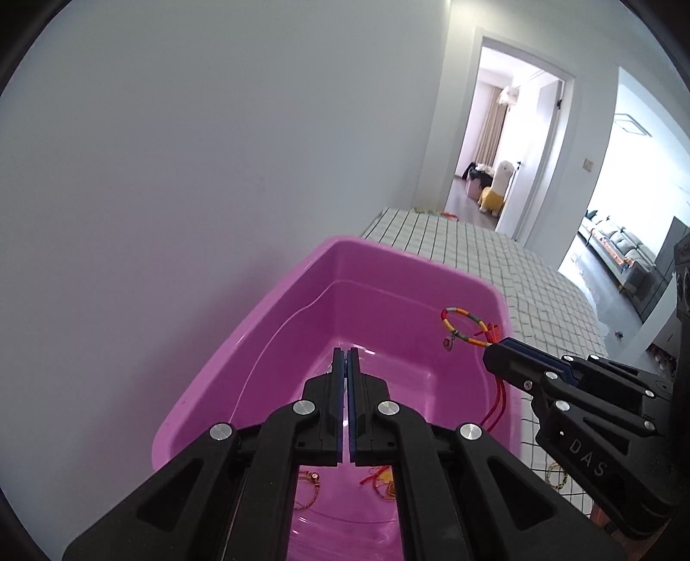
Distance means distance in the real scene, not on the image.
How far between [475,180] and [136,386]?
15.210ft

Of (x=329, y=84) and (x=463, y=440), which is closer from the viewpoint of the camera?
(x=463, y=440)

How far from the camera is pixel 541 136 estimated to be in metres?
1.551

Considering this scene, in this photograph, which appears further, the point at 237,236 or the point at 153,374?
the point at 237,236

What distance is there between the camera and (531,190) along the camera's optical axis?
177.2 cm

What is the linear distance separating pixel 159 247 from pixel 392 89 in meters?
0.651

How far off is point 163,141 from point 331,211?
1.179 ft

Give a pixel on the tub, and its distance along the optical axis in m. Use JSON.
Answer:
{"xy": [276, 345], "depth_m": 0.268}

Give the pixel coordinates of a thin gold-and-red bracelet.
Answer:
[308, 490]

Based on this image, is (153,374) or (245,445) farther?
(153,374)

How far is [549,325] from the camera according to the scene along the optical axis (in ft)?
1.790

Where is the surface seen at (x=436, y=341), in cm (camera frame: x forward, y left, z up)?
(37.6, -13.7, -7.8)

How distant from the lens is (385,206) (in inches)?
36.41

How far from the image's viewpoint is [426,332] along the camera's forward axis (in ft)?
1.232

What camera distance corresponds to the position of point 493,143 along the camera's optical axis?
4.156m

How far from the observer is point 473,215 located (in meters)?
3.199

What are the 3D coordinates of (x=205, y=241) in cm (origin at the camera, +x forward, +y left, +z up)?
(21.0, 12.4, 4.2)

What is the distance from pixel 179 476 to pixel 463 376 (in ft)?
1.080

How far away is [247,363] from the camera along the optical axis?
21.8 cm

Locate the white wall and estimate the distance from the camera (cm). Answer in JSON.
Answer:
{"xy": [173, 151], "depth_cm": 13.9}
